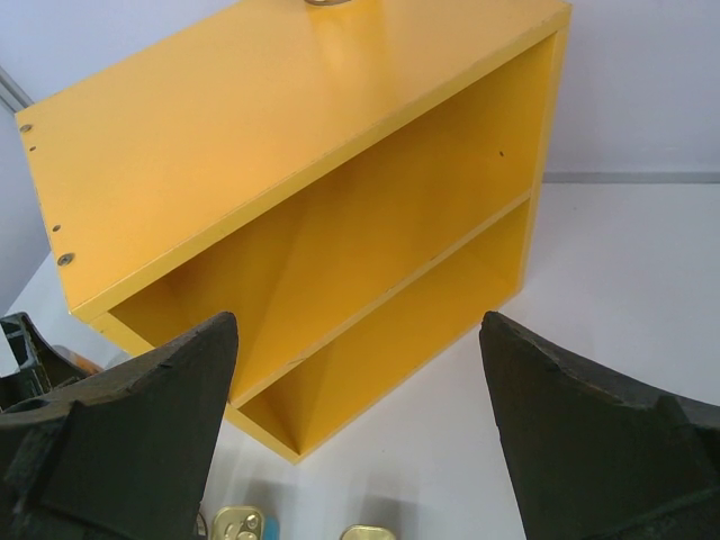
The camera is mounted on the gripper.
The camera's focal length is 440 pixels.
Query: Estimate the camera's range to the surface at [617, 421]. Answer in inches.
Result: The camera is 2.8 in from the surface at [617, 421].
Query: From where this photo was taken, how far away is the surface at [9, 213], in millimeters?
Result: Around 770 mm.
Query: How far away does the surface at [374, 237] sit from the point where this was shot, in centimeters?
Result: 40.8 cm from the camera.
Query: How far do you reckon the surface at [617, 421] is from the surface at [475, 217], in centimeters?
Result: I get 34.2 cm.
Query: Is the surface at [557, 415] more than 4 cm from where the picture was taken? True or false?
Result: True.
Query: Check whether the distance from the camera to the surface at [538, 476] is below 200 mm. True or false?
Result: True.
